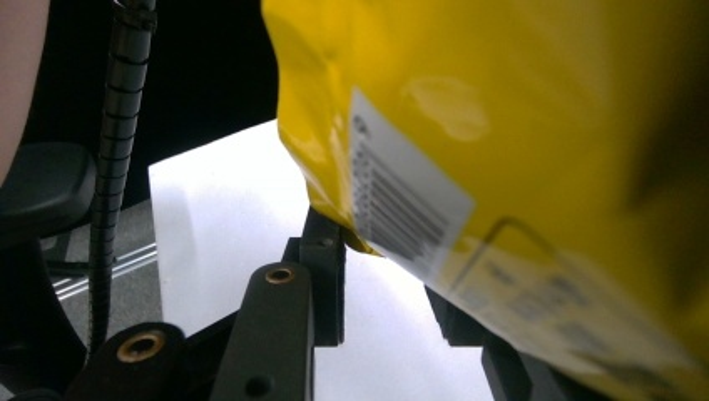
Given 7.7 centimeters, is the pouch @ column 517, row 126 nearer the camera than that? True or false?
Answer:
true
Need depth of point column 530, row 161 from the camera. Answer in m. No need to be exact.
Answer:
Looks like 0.04 meters.
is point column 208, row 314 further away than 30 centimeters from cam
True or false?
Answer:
false
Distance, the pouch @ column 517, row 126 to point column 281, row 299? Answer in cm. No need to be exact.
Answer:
Straight line: 5 centimeters.
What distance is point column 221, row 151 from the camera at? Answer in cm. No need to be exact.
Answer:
It's 37 centimeters away.
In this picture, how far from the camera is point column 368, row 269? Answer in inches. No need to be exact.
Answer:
10 inches or so.
